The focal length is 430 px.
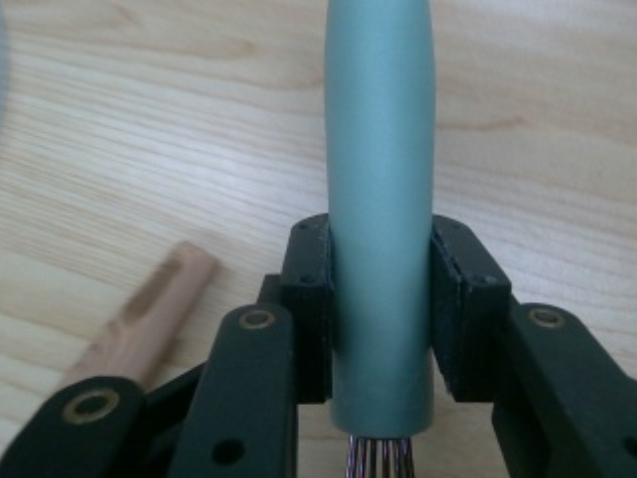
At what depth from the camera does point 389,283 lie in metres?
0.09

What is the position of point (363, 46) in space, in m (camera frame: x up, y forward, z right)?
(0.037, 0.082, 0.009)

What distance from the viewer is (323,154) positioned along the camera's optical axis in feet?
0.49

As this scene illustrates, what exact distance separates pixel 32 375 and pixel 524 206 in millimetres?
169

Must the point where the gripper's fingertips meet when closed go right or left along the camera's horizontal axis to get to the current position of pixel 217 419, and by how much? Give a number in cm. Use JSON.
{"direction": "left", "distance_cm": 3.0}

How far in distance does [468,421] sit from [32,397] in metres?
0.14

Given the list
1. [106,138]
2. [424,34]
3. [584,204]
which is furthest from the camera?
[106,138]

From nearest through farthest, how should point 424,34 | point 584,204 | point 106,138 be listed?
point 424,34
point 584,204
point 106,138

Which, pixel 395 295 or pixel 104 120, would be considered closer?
pixel 395 295

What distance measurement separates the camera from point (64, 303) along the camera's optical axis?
14.8cm

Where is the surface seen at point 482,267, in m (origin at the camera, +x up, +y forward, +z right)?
(-0.005, 0.077, 0.030)

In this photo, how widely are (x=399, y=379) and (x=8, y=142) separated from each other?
16.0cm

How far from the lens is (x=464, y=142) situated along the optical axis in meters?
0.14

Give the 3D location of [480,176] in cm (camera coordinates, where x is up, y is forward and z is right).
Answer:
(2.1, 14.2, 5.5)

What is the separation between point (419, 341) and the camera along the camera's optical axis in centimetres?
8.9

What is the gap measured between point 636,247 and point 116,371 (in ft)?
0.53

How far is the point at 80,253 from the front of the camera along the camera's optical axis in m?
0.15

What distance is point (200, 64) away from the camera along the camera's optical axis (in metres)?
0.16

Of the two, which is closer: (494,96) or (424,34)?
(424,34)

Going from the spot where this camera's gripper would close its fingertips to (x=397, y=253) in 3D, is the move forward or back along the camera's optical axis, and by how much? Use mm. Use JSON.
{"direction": "back", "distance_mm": 24}

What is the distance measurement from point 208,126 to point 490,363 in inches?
4.83

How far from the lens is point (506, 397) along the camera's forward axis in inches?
2.80

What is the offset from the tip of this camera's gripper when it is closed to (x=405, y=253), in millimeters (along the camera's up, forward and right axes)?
(3, -24, 0)

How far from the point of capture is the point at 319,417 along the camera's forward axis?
13.3 cm

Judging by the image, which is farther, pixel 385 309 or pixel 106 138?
pixel 106 138

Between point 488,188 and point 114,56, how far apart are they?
143 mm

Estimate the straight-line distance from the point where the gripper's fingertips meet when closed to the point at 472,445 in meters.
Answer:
0.06
